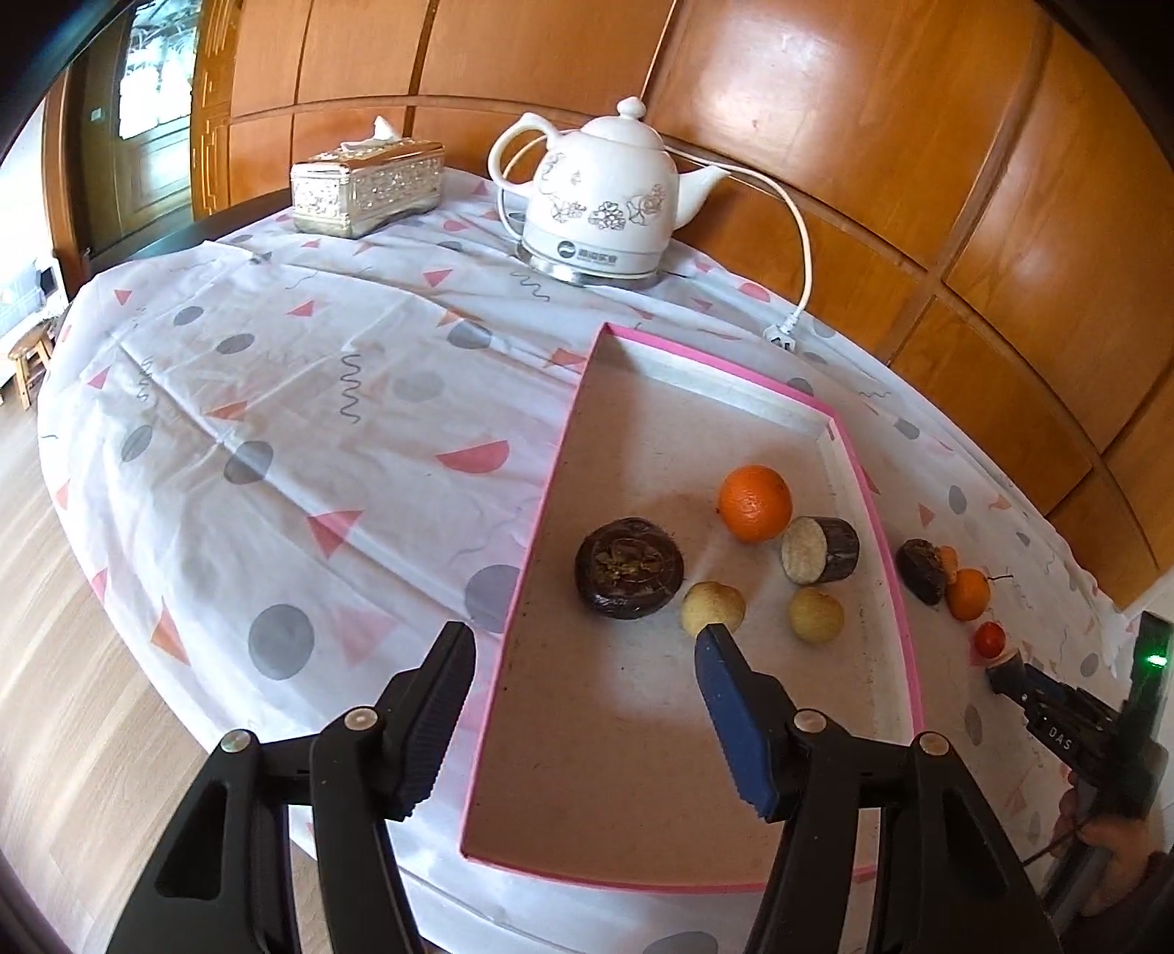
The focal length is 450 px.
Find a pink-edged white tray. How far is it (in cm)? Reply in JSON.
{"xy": [601, 776], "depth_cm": 14.1}
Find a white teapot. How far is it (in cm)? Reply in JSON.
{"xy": [609, 197], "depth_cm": 32.5}
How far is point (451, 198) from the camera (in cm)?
48.9
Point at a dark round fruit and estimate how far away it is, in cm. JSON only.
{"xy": [629, 568], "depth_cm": 17.2}
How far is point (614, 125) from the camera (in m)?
0.302
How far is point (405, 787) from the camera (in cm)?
6.1
